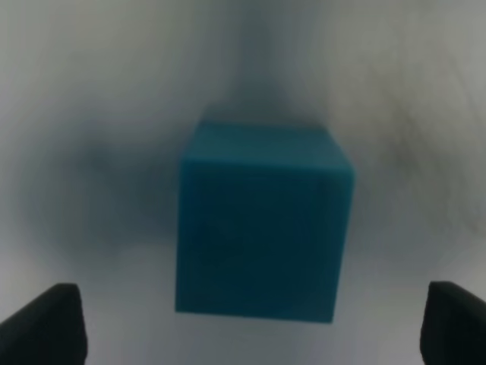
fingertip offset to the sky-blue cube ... Right 0 inches, up 1 inch and back 0 inches.
